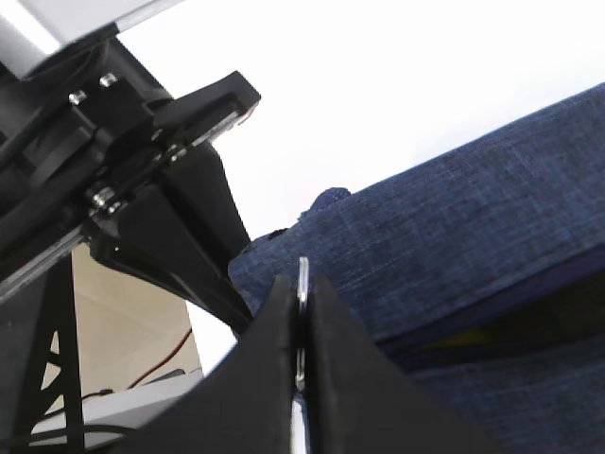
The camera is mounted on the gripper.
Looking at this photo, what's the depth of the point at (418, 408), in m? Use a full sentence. In this image, the depth of the point at (418, 408) is roughly 0.065 m.
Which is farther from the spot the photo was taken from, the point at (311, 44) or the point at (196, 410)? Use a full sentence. As for the point at (311, 44) and the point at (196, 410), the farther away is the point at (311, 44).
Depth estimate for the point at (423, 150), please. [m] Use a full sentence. Along the camera's viewing axis, the point at (423, 150) is 0.405 m out.
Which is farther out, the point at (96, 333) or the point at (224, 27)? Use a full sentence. Measured from the camera, the farther of the point at (96, 333) and the point at (224, 27) is the point at (96, 333).
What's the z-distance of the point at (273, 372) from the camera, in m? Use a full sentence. In this image, the depth of the point at (273, 372) is roughly 0.075 m.
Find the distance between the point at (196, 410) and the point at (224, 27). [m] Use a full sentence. The actual distance between the point at (196, 410) and the point at (224, 27) is close to 0.562 m.
